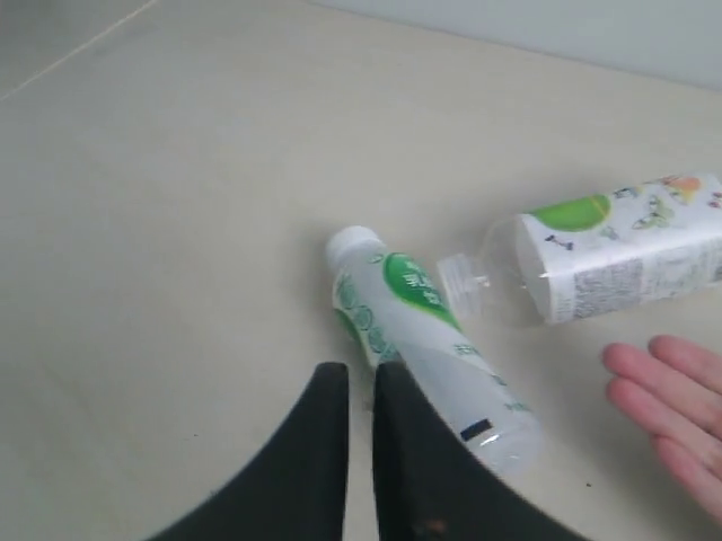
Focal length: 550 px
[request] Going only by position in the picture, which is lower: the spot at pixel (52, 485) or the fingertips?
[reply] the spot at pixel (52, 485)
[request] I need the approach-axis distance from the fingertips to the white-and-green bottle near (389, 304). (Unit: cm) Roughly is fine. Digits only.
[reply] 19
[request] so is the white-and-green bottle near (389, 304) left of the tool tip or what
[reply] no
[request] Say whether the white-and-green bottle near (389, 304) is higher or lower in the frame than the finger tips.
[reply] higher
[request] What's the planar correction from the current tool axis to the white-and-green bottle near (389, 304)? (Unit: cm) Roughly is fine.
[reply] right 2, down 7
